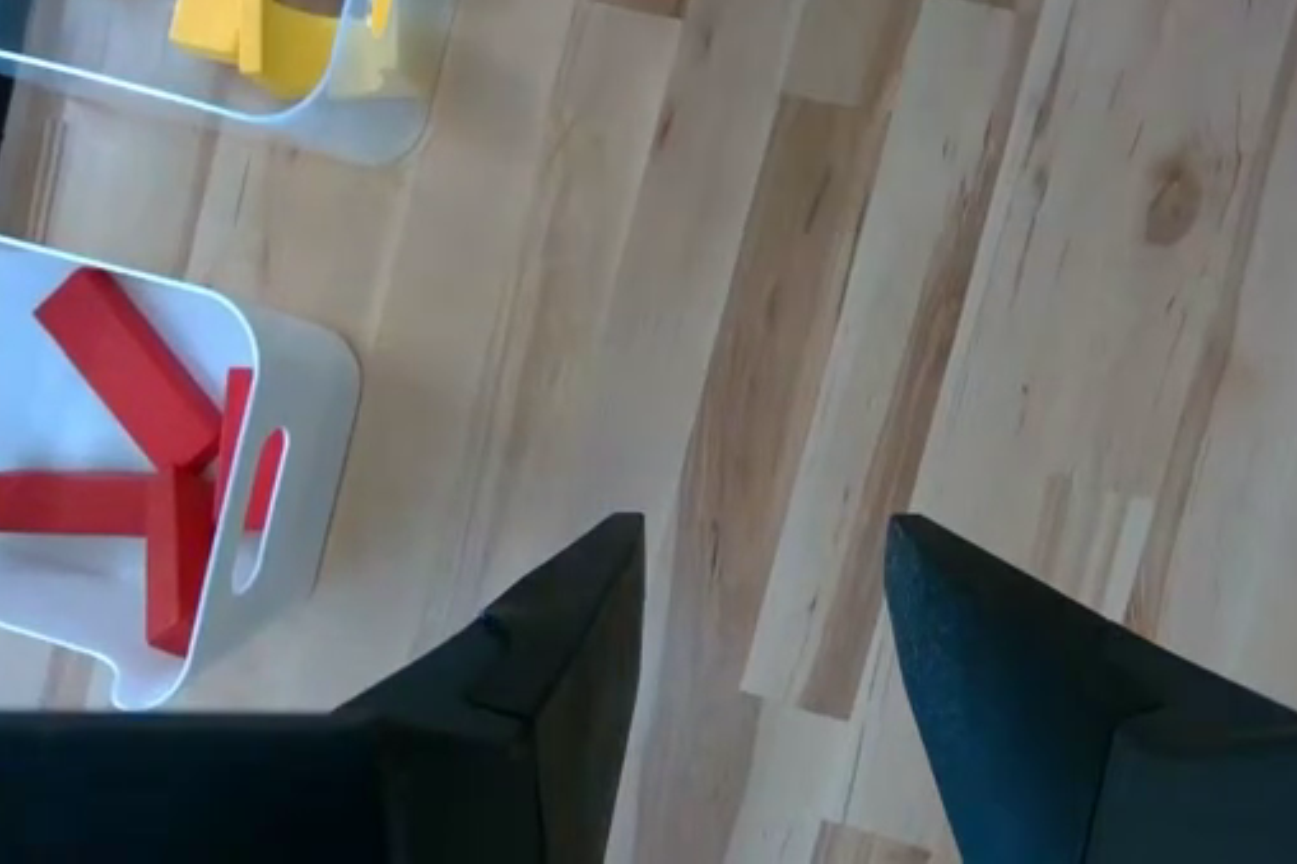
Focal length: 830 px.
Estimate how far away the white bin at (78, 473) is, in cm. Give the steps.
Real size ~ 14.6 cm
Edges: (37, 635), (130, 272)
Size in pixels = sqrt((130 - 37)**2 + (635 - 272)**2) = 375 px
Distance from the camera = focal length * real size / size in pixels = 830 * 14.6 / 375 = 32.3 cm
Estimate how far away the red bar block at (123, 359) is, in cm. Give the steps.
Real size ~ 9.3 cm
Edges: (64, 284), (205, 462)
Size in pixels = sqrt((205 - 64)**2 + (462 - 284)**2) = 227 px
Distance from the camera = focal length * real size / size in pixels = 830 * 9.3 / 227 = 34.0 cm
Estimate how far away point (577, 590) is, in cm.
8.1
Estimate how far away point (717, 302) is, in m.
0.323
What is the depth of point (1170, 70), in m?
0.305
